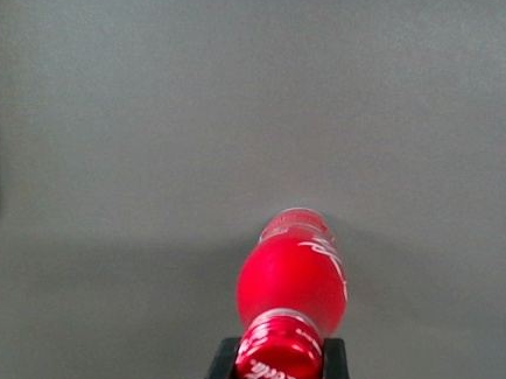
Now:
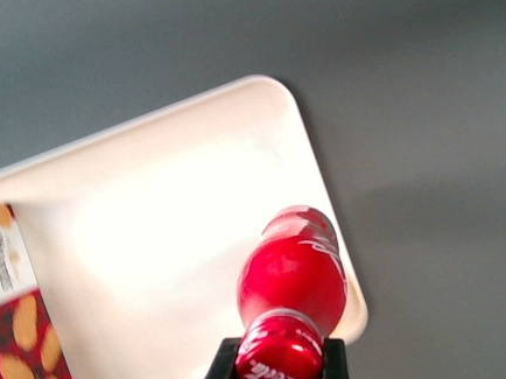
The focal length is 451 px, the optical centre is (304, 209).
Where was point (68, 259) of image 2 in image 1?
out of view
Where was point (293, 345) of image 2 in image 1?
moved
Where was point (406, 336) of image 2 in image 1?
[23, 263]
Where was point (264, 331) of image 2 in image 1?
moved
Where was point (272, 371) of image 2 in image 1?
moved
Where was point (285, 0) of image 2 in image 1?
out of view
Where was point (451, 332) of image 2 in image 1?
[83, 277]
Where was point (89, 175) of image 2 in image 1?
out of view
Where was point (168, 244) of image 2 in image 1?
out of view
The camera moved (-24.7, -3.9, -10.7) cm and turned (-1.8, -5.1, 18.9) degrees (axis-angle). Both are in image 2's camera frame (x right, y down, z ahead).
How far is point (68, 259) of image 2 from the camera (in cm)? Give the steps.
Same point in image 1: out of view, so can't triangulate
Depth ≈ 44.3 cm
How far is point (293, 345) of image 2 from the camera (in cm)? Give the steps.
Same point in image 1: it moved, so can't triangulate
Depth ≈ 12.8 cm
